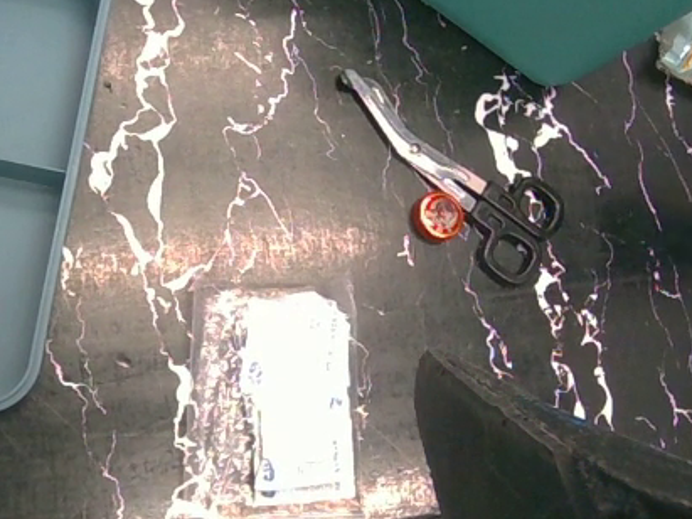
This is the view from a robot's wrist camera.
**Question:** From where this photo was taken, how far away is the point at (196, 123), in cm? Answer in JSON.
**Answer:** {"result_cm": 35.9}

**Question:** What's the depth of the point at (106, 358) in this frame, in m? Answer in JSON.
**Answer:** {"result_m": 0.320}

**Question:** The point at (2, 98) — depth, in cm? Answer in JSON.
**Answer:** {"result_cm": 32.1}

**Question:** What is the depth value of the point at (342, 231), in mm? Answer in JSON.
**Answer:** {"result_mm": 378}

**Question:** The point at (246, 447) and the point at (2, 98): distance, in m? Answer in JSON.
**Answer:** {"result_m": 0.200}

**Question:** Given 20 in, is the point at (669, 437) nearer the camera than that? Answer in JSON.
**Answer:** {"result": true}

